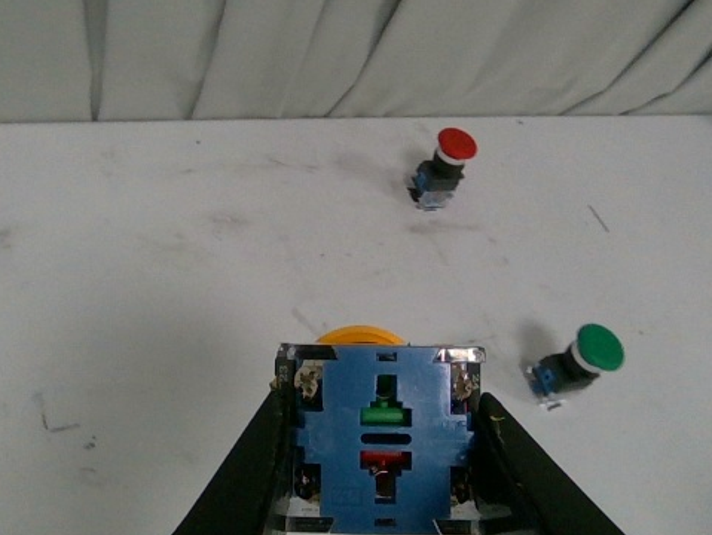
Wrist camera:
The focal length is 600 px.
Distance of the spot at pixel column 403, row 195 from the lens? Report lengths in mm. No need to be exact.
=> 576 mm
Who's closer to the camera, the spot at pixel column 449, row 459 or the spot at pixel column 217, row 294?
=> the spot at pixel column 449, row 459
The spot at pixel column 246, row 131 — depth? Report lengths in mm. No need to be exact.
=> 560 mm
